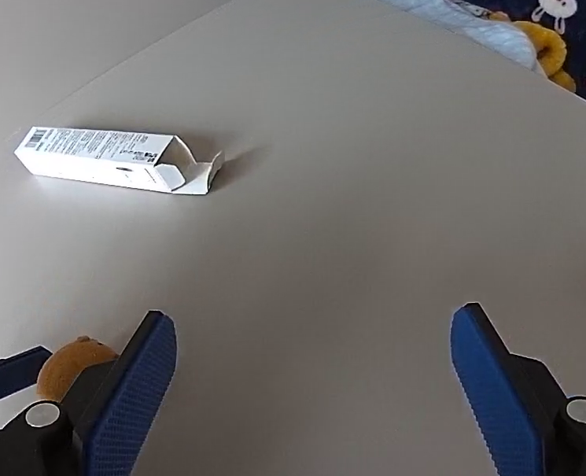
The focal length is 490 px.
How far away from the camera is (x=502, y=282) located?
0.205 m

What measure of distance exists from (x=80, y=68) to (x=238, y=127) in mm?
188

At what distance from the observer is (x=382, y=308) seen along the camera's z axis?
0.213m

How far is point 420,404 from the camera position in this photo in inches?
7.26

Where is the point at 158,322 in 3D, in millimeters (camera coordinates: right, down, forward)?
(-32, 21, 113)

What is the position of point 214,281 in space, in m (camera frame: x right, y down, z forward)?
(-0.040, 0.022, 0.241)

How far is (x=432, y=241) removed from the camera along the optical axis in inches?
8.92

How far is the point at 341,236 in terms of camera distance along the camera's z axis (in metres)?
0.240

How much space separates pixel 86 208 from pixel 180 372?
5.44 inches

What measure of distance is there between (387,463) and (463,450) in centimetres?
3.0

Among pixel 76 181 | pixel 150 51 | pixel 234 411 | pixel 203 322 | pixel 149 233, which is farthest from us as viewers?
pixel 150 51

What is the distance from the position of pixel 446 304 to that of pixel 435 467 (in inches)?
2.87

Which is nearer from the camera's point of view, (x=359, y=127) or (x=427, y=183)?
(x=427, y=183)

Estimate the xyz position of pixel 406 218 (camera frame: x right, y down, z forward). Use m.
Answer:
(0.057, -0.009, 0.237)

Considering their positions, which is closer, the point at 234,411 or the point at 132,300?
the point at 234,411

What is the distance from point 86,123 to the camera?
352 millimetres

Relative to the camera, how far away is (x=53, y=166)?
30.7cm

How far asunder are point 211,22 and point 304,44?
0.110m

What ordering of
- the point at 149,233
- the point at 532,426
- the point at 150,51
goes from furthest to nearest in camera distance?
1. the point at 150,51
2. the point at 149,233
3. the point at 532,426

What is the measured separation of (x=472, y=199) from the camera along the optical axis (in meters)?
0.234

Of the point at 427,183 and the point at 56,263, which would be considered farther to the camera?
the point at 56,263

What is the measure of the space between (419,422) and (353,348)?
0.144ft

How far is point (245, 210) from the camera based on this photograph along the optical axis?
263mm
